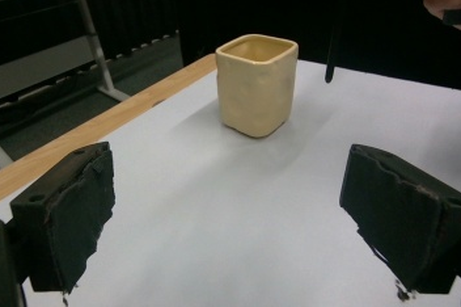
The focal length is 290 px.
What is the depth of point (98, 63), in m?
1.75
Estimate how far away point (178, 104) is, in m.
0.48
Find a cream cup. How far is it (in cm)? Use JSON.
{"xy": [258, 84], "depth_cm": 33.3}
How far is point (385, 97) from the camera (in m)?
0.44
